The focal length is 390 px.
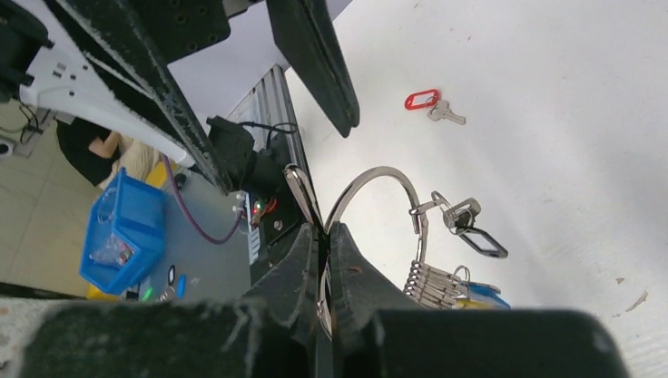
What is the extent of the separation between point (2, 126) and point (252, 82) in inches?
19.62

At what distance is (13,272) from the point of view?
2187 millimetres

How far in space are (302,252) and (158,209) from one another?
88.6cm

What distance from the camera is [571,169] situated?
0.32 meters

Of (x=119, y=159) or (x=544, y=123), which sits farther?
(x=119, y=159)

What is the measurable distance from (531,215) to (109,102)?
0.46 meters

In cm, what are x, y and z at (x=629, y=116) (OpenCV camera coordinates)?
(23.1, -5.7, 30.5)

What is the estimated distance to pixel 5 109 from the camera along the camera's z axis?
73.1 centimetres

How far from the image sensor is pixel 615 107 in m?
0.31

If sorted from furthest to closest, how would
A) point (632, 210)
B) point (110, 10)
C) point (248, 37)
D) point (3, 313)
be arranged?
point (3, 313)
point (248, 37)
point (632, 210)
point (110, 10)

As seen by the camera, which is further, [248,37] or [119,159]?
[119,159]

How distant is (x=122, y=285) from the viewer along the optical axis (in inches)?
32.70

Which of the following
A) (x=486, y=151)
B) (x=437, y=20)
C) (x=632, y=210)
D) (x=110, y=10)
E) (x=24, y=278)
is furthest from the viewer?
(x=24, y=278)

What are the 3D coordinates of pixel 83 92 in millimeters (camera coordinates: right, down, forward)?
(-282, -110, 434)

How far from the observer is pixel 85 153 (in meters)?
2.43

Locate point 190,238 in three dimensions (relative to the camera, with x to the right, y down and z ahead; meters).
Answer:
(-0.283, 0.098, 0.768)

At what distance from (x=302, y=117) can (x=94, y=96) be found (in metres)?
0.30

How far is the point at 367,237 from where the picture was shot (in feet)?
1.46

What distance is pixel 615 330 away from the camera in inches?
10.28

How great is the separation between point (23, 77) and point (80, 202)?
2.56 m

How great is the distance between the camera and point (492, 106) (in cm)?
39.7

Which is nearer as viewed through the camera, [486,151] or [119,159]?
[486,151]

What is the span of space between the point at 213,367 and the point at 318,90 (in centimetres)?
13.5
